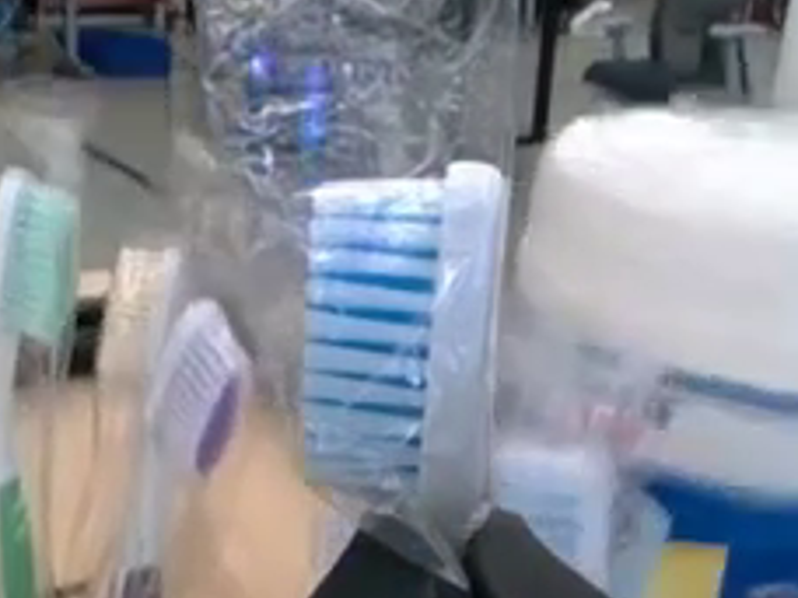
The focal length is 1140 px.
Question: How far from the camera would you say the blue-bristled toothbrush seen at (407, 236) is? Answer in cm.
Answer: About 9 cm.

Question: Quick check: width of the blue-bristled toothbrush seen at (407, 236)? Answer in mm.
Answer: About 15 mm.

